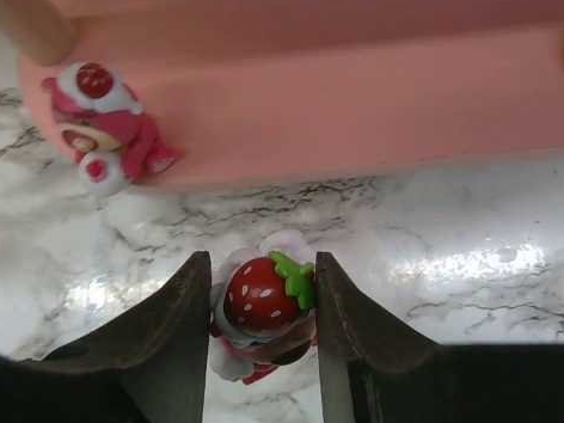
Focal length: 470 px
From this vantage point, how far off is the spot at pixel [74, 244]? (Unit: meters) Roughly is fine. Looks like 0.25 m.
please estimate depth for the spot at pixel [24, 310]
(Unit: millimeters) The depth is 249 mm.
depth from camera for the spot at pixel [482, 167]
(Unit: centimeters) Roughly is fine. 24 cm, roughly.
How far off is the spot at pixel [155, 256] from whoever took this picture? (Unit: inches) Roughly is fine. I'd say 10 in.
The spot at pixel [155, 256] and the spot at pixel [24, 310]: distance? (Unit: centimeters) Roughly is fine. About 8 cm.
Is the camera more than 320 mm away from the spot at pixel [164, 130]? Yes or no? No.
